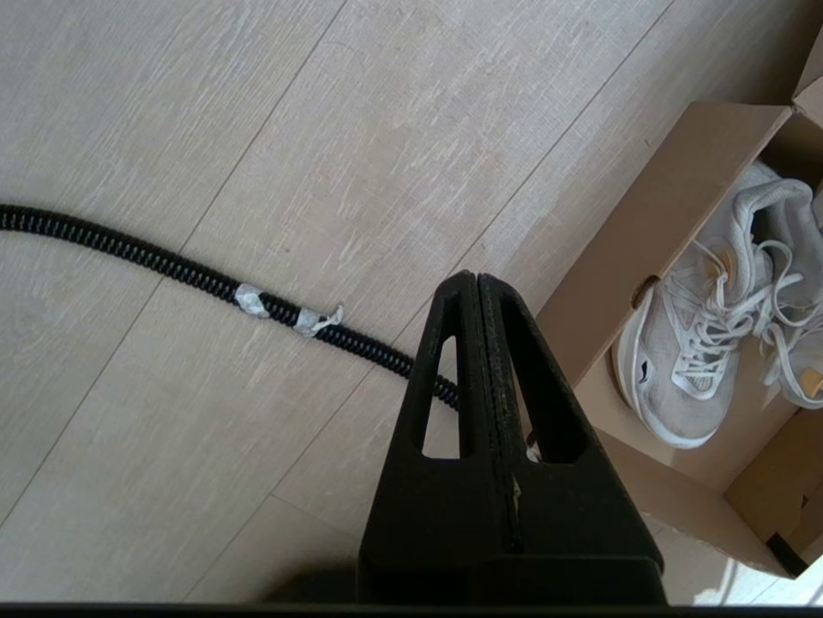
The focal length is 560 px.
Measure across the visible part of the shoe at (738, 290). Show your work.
Actual span ≈ 23.8 cm
Edges: (637, 414), (810, 202)
Apparent span = √((810 − 637)² + (414 − 202)²) = 274 px
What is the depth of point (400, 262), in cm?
50.7
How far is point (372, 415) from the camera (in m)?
0.564
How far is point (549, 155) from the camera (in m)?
0.484
